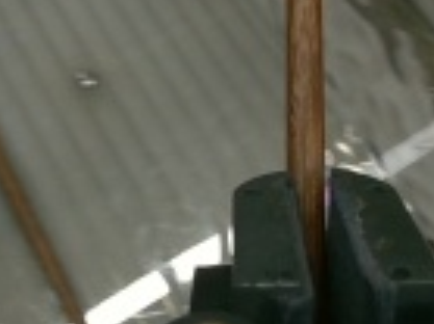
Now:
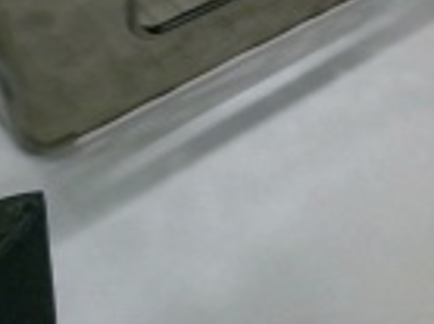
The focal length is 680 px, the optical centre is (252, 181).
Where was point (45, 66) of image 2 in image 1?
out of view
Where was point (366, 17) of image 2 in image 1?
out of view
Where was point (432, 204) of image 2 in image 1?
out of view
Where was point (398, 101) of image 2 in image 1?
out of view
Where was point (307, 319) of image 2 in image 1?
out of view
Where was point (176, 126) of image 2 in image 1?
out of view
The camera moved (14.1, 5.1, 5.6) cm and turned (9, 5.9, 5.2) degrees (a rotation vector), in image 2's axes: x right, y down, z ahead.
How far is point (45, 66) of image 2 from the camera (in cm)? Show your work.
Same point in image 1: out of view, so can't triangulate
Estimated depth ~ 16.8 cm
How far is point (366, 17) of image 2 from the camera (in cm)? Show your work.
Same point in image 1: out of view, so can't triangulate
Estimated depth ~ 24.4 cm
